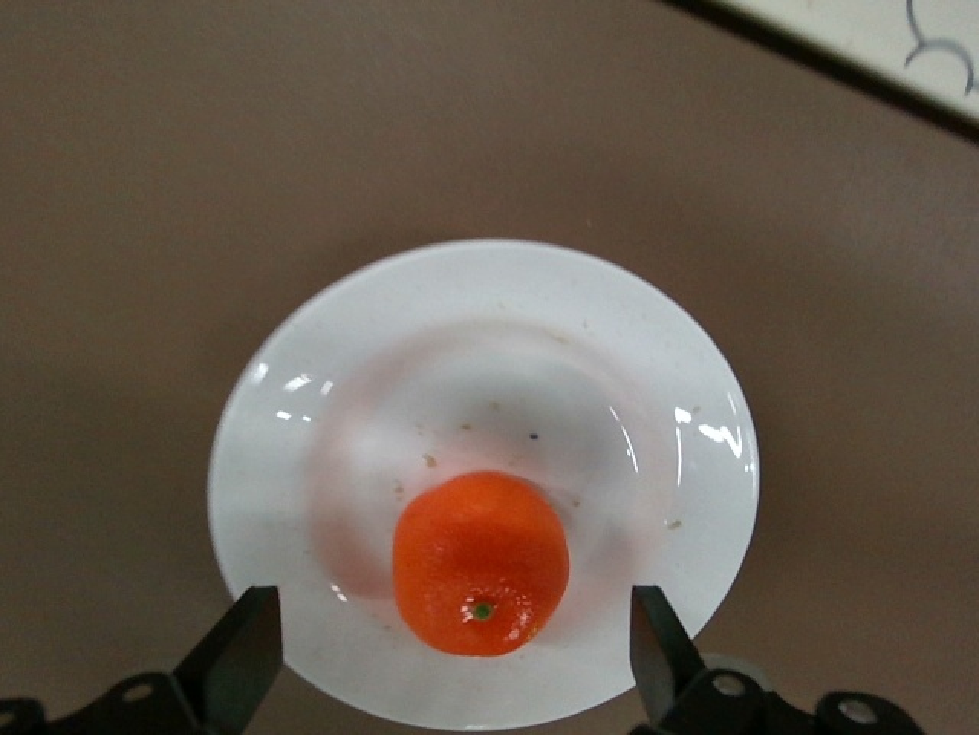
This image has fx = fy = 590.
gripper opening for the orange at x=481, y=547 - 3 inches
